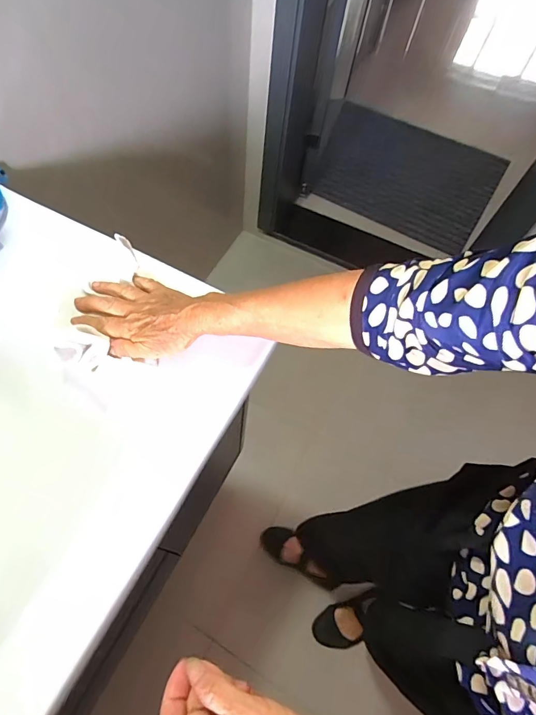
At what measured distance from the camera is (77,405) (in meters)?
0.579

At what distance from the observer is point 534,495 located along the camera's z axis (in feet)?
0.883

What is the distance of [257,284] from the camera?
156.4 cm

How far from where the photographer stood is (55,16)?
96.5cm

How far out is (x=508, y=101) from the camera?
6.776 feet

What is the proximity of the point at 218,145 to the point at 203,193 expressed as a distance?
199mm

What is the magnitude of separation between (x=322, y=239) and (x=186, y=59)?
0.771 metres

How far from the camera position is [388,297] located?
330 millimetres

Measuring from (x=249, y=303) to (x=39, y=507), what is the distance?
43.4 cm

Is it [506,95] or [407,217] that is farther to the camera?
[506,95]

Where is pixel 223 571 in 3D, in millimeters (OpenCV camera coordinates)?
(-123, 560, 1053)

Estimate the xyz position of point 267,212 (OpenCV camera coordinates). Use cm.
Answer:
(-1.5, -56.0, 162.0)

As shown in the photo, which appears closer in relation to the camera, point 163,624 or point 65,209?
point 163,624

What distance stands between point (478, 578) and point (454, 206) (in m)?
1.530

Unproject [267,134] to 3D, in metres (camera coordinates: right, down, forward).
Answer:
(-0.015, -0.719, 1.358)

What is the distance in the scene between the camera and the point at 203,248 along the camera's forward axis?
1.697 m

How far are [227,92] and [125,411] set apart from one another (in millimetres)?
1014

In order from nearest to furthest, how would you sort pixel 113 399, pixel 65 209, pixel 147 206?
1. pixel 113 399
2. pixel 65 209
3. pixel 147 206

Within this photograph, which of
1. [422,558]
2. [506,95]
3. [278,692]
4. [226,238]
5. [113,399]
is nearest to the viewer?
[422,558]

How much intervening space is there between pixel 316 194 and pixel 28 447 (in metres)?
1.350

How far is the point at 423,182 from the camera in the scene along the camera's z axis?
1658 mm

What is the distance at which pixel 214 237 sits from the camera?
1673mm

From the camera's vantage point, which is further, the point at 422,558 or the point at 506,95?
the point at 506,95
